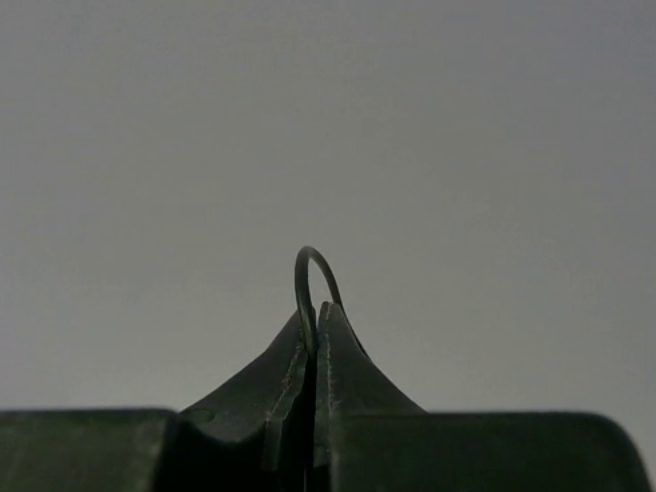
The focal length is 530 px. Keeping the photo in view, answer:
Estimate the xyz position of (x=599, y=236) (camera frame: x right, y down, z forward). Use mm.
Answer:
(147, -5, 281)

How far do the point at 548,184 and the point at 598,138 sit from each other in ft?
0.111

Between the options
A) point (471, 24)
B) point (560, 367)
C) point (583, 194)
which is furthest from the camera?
point (560, 367)

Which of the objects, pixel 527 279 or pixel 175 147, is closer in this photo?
pixel 527 279

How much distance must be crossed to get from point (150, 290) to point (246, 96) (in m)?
0.213

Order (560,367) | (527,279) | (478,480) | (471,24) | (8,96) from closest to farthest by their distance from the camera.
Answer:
(478,480), (471,24), (527,279), (560,367), (8,96)

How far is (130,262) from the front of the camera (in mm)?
440

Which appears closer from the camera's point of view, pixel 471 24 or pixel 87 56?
pixel 471 24

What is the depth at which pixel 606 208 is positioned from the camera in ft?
0.890

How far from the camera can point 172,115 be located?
0.343 m

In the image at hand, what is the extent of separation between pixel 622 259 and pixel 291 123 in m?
0.202

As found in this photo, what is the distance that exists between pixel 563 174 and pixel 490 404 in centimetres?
19.3

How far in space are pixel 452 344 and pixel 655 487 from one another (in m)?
0.184

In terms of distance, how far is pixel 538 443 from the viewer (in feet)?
0.106

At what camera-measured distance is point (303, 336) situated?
0.115m

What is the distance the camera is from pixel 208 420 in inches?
2.75

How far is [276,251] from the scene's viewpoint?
0.375 meters

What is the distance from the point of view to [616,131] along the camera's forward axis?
248 mm

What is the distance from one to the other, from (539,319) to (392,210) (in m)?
0.116

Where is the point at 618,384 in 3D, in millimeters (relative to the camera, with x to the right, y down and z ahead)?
(187, 89, 333)

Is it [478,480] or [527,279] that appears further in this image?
[527,279]

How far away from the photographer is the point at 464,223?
30.8 cm

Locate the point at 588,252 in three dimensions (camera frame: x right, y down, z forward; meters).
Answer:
(0.145, 0.004, 0.289)
